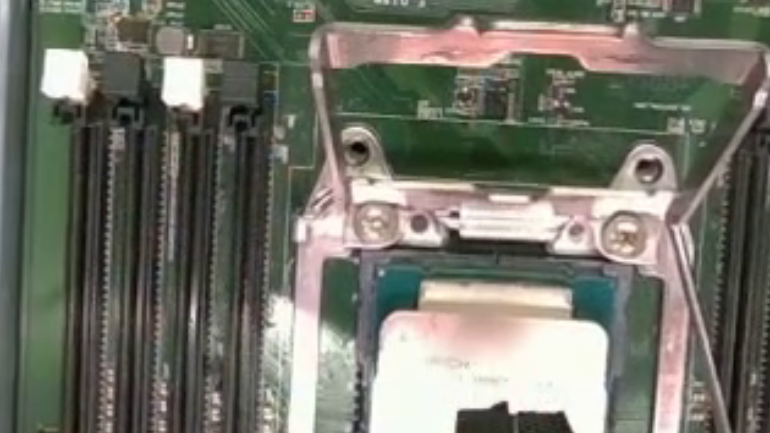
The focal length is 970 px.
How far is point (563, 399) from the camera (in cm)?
18.1
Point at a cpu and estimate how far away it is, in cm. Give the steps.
Pixel: (485, 343)
Endpoints: (370, 385), (651, 385)
Size in the image = 651 - 370 = 281 px
Actual size ~ 5.5 cm
Depth = focal length * actual size / size in the image = 970 * 5.5 / 281 = 19.0 cm
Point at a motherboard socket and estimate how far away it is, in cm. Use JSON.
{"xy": [333, 375], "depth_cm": 18.6}
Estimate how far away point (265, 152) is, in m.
0.18
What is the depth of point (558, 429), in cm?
15.0
